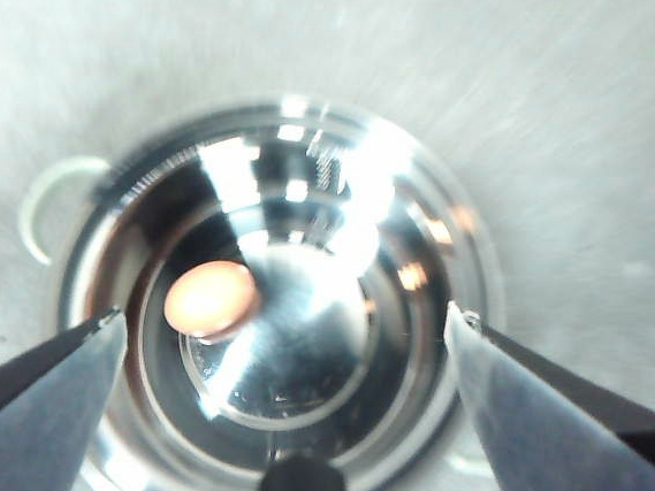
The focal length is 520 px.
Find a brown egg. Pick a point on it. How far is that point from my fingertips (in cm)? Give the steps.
Where the fingertips would meet: at (295, 321), depth: about 13.4 cm
Brown egg: at (213, 297), depth: about 31.6 cm
Ahead = object depth - fingertip depth = 31.6 - 13.4 = 18.2 cm
Right of the fingertips: about -5.0 cm
Down from the fingertips: about 2.0 cm
Total distance = sqrt(ahead^2 + right^2 + down^2) = sqrt(18.2^2 + (-5.0)^2 + 2.0^2) = 19.0 cm
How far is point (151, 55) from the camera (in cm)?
48.5
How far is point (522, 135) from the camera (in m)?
0.444
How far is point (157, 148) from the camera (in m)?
0.295
